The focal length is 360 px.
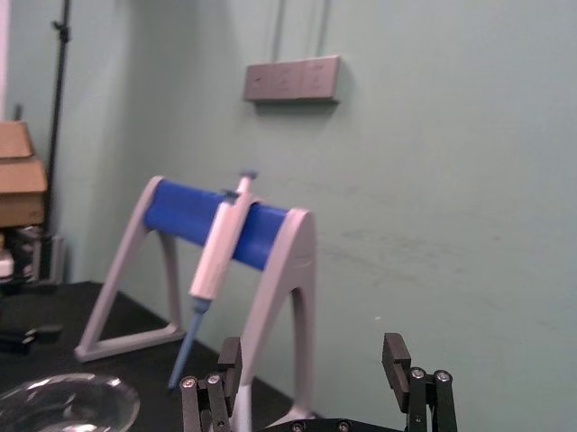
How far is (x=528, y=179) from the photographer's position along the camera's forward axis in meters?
0.56

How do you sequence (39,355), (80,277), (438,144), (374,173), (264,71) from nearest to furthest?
1. (39,355)
2. (438,144)
3. (374,173)
4. (264,71)
5. (80,277)

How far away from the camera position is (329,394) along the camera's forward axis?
2.518 feet

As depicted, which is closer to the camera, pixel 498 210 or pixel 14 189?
pixel 498 210

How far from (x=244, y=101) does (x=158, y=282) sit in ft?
2.11

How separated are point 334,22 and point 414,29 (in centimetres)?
19.0

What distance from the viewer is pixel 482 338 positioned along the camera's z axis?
59.5cm

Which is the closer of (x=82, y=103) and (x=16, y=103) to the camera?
(x=82, y=103)

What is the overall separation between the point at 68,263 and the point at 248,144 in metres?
1.16

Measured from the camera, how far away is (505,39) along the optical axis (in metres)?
0.58

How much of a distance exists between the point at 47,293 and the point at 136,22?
3.914 feet

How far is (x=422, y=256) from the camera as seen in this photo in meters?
0.66

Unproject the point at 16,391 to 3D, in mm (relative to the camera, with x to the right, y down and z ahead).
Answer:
(-197, 122, 252)

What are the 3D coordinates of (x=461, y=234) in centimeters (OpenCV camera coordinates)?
(29.6, 2.2, 61.9)

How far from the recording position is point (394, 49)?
696 mm

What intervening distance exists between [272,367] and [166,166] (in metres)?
0.70

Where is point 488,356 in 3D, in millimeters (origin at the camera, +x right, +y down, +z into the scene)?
(328, 226, 588)

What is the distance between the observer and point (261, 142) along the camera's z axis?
0.90 metres

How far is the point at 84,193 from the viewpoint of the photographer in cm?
148.6

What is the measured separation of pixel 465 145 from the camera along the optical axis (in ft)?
2.02

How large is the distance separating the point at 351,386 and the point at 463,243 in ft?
1.23

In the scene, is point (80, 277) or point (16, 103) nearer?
point (80, 277)

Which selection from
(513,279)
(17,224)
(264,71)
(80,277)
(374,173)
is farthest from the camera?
(17,224)
